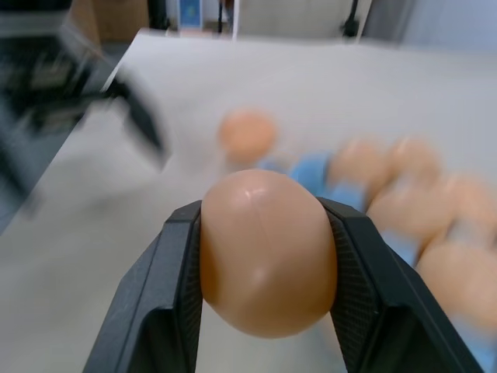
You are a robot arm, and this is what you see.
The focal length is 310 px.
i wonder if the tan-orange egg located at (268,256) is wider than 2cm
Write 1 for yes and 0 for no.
1
